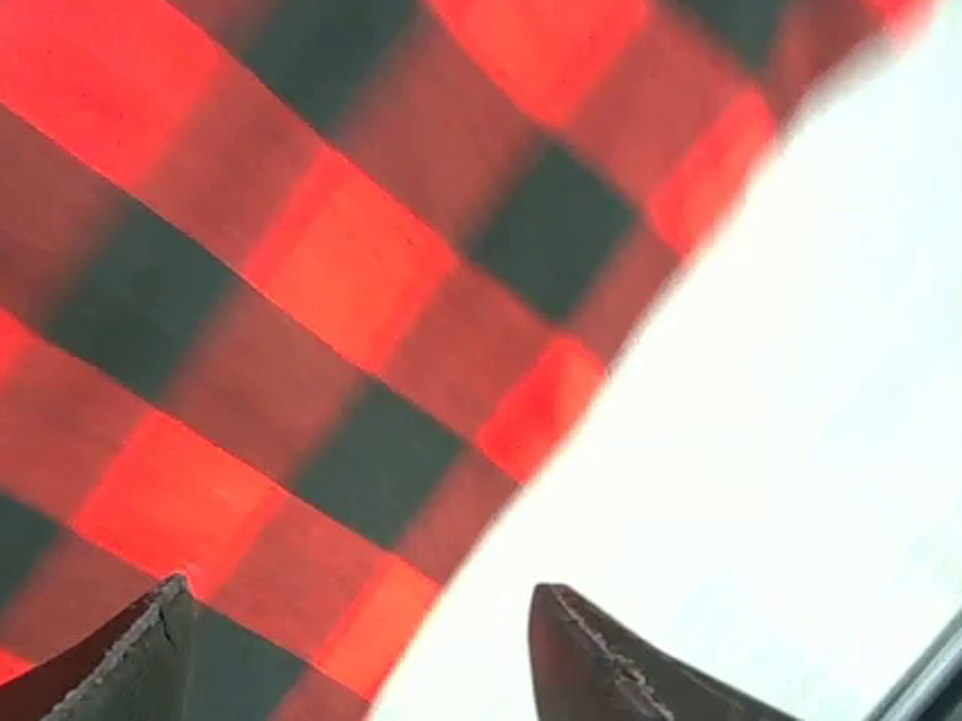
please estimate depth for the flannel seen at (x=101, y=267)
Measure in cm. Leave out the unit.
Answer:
21.7
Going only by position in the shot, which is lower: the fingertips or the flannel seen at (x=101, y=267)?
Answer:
the fingertips
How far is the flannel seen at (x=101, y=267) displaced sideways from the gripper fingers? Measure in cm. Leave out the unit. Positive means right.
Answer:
-6.6
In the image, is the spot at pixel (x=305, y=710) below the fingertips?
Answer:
yes
